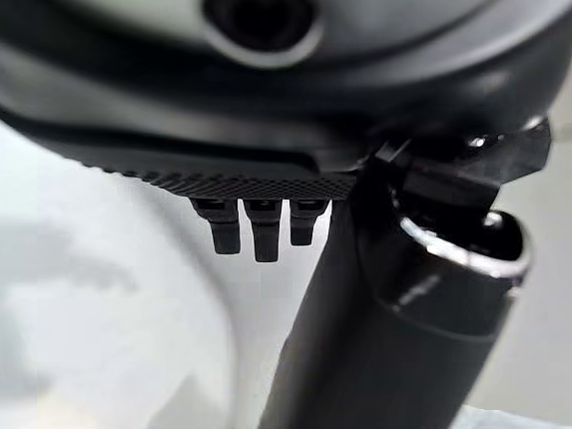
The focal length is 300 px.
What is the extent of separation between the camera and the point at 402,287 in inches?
2.29

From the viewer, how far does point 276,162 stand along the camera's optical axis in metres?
0.066

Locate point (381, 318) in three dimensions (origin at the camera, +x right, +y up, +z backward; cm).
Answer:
(2.0, -2.2, -6.1)

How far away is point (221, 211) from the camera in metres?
0.132

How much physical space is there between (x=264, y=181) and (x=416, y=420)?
0.068 metres

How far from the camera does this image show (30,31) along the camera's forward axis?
4.7 centimetres

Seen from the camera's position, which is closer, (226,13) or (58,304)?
(226,13)

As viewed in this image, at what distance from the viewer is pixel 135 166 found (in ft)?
0.223

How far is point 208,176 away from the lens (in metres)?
0.075

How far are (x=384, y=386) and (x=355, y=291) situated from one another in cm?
2.3

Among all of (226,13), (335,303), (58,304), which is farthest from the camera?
(58,304)

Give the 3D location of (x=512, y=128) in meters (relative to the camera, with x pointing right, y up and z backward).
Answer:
(0.048, 0.018, -0.062)

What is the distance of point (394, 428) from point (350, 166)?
0.206 ft

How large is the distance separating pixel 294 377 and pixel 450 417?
0.040 meters

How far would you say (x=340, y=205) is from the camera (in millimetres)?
74

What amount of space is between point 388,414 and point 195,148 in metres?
0.073

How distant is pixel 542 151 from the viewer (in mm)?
63

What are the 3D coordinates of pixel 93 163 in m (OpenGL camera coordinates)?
(-0.041, 0.011, -0.069)

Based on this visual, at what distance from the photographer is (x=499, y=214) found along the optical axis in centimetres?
6.4

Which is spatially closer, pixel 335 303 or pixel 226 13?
pixel 226 13

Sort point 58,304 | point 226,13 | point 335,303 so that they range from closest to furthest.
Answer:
point 226,13 → point 335,303 → point 58,304
